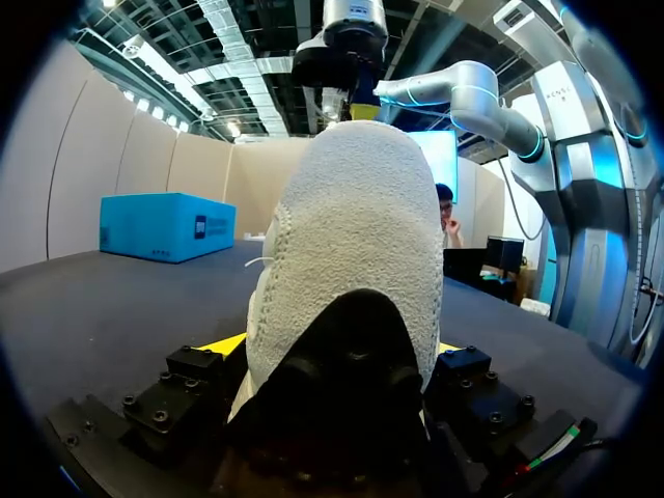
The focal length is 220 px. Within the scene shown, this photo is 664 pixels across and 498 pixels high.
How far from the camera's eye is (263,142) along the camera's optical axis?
227.2 centimetres

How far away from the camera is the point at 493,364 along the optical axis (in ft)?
0.43

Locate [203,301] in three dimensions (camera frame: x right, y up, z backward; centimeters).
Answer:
(-14.5, -5.5, -21.8)

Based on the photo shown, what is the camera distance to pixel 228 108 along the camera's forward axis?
13.907 ft

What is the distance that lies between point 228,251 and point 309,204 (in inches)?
23.28

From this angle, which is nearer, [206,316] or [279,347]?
[279,347]

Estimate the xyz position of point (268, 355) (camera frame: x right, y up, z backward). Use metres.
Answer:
(-0.021, -0.034, -0.065)

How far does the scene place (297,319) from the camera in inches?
2.57

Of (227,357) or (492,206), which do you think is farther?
(492,206)

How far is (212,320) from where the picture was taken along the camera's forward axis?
180 millimetres

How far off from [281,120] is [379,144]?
5600 millimetres

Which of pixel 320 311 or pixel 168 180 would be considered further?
pixel 168 180

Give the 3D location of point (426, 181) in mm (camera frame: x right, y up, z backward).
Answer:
(39, 29, -79)

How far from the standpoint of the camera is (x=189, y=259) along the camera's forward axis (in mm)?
413

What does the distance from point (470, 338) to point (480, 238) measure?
265.3cm

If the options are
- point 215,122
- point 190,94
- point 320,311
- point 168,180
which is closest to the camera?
point 320,311

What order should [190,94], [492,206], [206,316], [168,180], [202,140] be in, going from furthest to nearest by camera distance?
[190,94]
[492,206]
[202,140]
[168,180]
[206,316]

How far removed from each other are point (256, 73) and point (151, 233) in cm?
431.9

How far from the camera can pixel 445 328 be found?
0.700 ft

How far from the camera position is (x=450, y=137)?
1.48 m

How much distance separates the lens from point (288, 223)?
73mm

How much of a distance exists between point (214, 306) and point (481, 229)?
9.258 ft

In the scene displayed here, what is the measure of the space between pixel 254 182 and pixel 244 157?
1.228 feet
